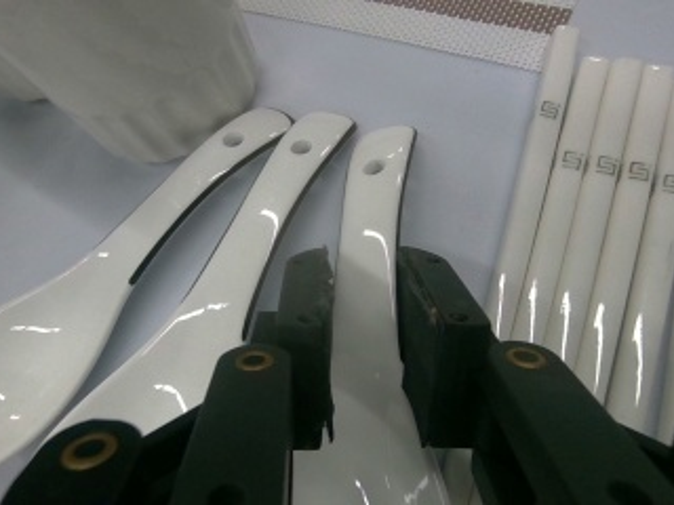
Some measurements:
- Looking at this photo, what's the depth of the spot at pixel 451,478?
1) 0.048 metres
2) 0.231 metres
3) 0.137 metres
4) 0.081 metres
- 4) 0.081 metres
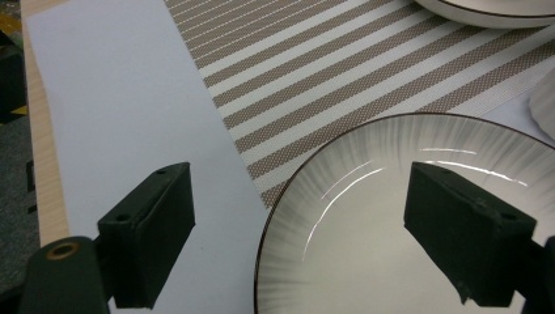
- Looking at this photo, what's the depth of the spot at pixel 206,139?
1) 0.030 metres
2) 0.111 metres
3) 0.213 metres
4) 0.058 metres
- 3) 0.213 metres
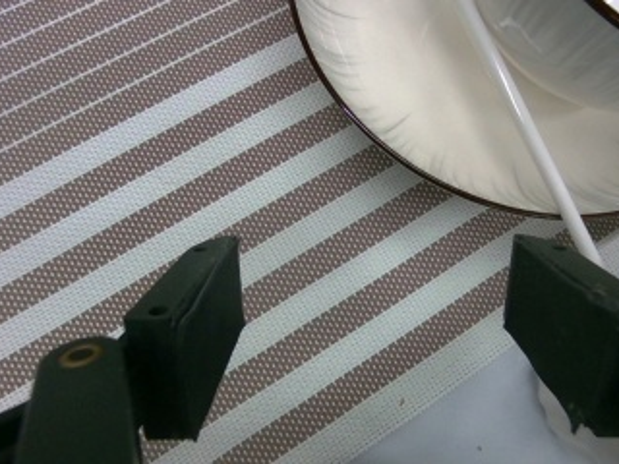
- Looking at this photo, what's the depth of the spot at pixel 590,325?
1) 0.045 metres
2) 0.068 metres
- 2) 0.068 metres
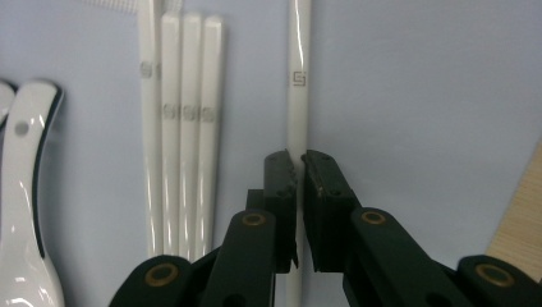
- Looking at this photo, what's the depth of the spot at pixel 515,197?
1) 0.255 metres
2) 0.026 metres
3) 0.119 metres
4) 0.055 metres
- 3) 0.119 metres
